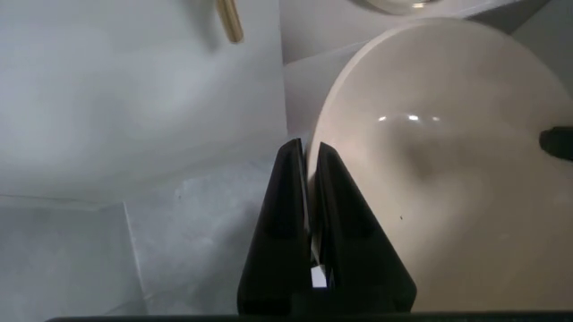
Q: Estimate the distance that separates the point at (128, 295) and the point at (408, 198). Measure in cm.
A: Around 66.3 cm, point to point.
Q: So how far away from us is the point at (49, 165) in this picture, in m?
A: It's roughly 0.355 m from the lens.
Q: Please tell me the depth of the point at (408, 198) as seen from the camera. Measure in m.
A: It's 0.190 m away.
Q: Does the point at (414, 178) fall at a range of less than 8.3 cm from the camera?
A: No.
